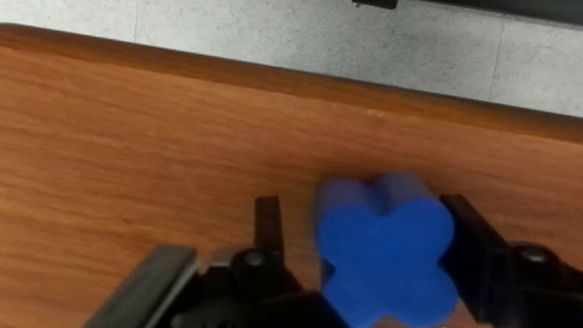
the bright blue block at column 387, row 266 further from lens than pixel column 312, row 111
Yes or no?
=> No
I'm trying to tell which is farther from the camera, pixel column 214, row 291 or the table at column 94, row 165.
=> The table at column 94, row 165
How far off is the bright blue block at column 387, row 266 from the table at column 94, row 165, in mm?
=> 106 mm
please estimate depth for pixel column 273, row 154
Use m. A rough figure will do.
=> 0.18 m
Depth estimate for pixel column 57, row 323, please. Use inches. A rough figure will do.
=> 8 in
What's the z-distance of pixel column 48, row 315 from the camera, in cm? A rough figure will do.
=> 20 cm
